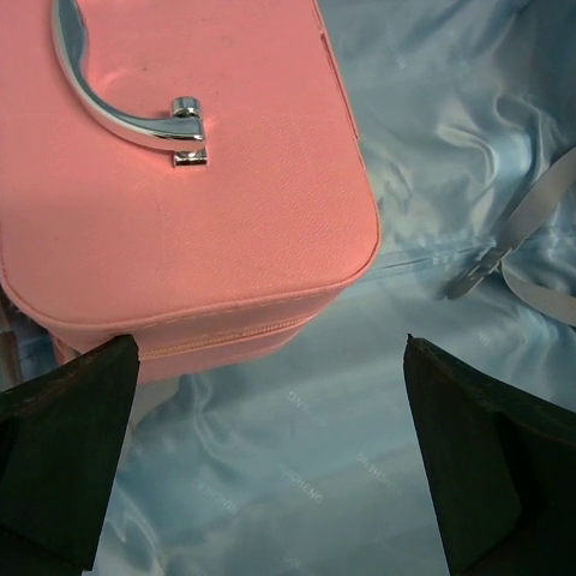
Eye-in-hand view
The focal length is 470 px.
If you covered the left half of this photo with your hand, would most of the chrome handle still be visible? Format: JSON
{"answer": "no"}
To put the chrome handle at the image centre by turning the camera, should the camera turn left or right? Format: JSON
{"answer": "left"}
